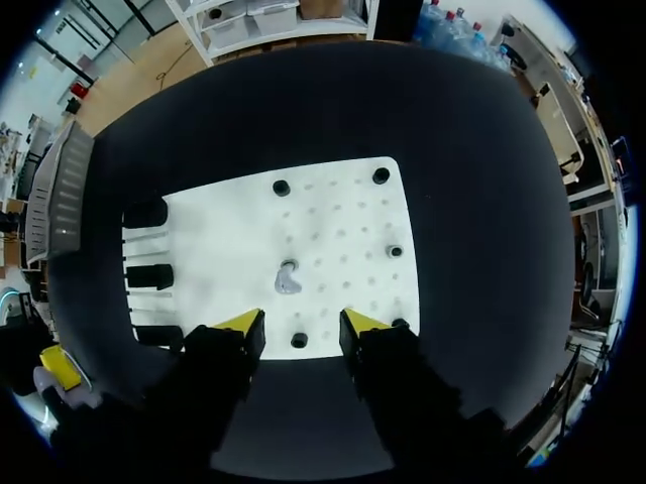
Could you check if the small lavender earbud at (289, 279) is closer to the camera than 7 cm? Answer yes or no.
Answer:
no
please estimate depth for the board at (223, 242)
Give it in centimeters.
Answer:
16.8 cm
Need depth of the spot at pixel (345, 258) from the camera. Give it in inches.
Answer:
6.3 in
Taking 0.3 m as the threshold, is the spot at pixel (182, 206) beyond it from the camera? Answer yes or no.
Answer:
no
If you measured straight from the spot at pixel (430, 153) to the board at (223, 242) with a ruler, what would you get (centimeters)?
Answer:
20.3 cm
